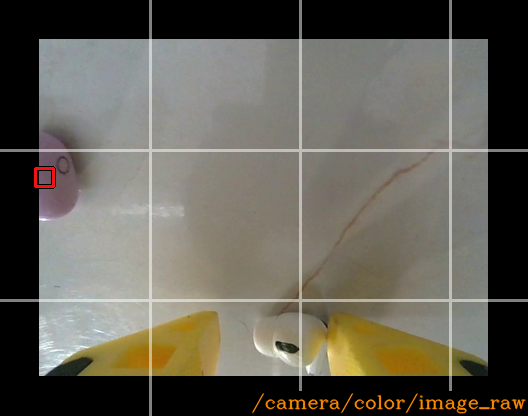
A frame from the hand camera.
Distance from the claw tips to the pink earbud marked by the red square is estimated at 7.2 centimetres.
